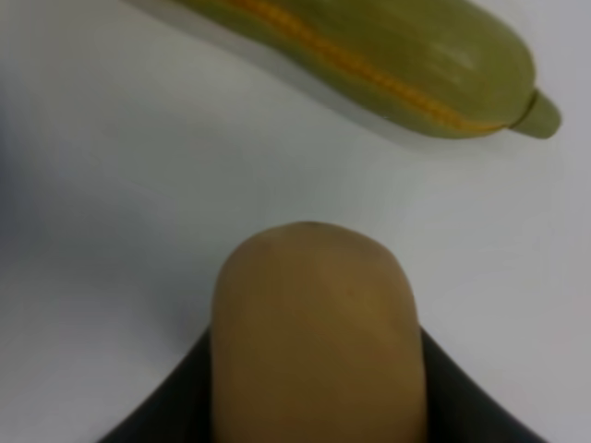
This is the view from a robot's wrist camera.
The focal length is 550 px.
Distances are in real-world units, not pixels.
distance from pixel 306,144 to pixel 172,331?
3.3 inches

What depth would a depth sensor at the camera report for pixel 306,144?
8.2 inches

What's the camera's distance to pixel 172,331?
7.5 inches

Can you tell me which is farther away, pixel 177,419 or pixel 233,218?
Pixel 233,218

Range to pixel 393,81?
7.0 inches

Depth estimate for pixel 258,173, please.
8.0 inches

